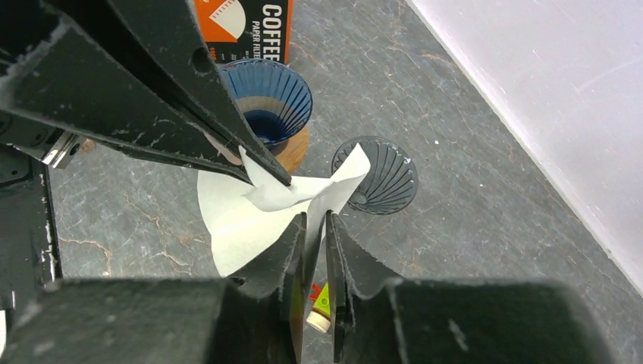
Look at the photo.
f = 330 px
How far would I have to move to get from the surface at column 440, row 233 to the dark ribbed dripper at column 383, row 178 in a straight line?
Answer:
~4.7 inches
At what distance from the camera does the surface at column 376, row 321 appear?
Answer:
~1.8 inches
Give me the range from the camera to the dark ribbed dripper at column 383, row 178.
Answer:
~17.5 inches
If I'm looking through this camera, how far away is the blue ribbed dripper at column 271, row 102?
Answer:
~12.9 inches
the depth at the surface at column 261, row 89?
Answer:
~12.5 inches
